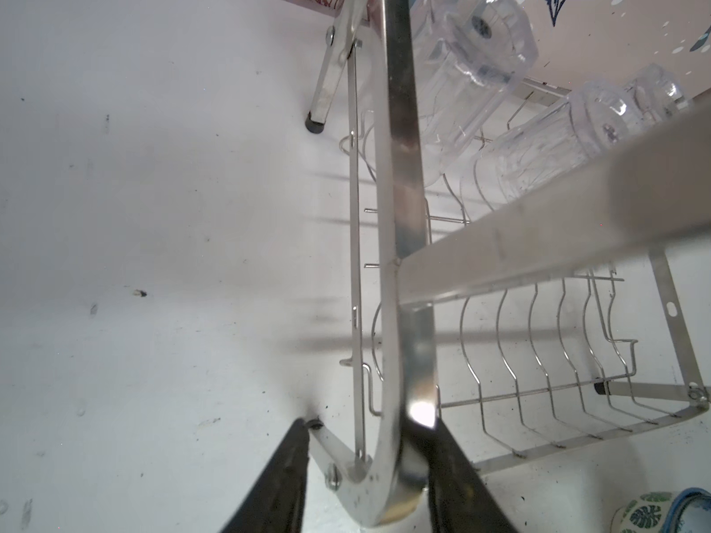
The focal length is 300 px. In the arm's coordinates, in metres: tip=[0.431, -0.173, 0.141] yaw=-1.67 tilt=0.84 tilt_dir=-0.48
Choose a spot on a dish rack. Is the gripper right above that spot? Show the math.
Dish rack: pixel (576, 361)
Where the gripper would land: (363, 433)
Gap right in the image ≈ 0.294 m
Gap up in the image ≈ 0.015 m
Image right, in the arm's axes = (cos(yaw), sin(yaw)) = (cos(-1.67), sin(-1.67)) = (-0.099, -0.995)
Image up, in the arm's axes = (-sin(yaw), cos(yaw)) = (0.995, -0.099)
Move = gap right × image right + gap up × image up = 0.294 × (-0.099, -0.995) + 0.015 × (0.995, -0.099) = (-0.014, -0.294) m
Goal = tip + move = (0.431, -0.173) + (-0.014, -0.294) = (0.417, -0.467) m
Distance to move = √((-0.014)² + (-0.294)²) = 0.294 m
Lined up (within 0.02 m)? 0.294 ≥ 0.02, so no
